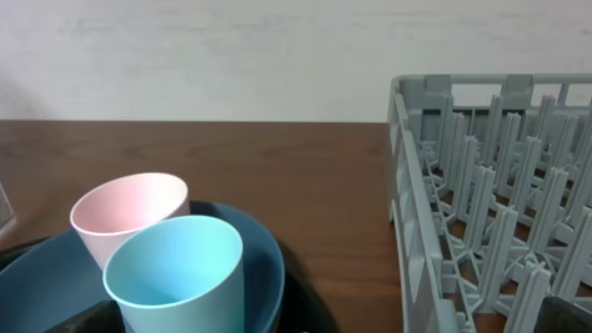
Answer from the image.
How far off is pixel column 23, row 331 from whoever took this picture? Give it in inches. The depth is 10.9in.
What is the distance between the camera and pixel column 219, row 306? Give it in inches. That's 8.2in.
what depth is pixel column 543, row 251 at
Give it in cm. Roughly 31.1cm from the viewpoint.
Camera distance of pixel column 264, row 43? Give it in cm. It's 57.9cm away.
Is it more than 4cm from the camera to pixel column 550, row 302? yes
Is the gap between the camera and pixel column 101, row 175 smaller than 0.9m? yes
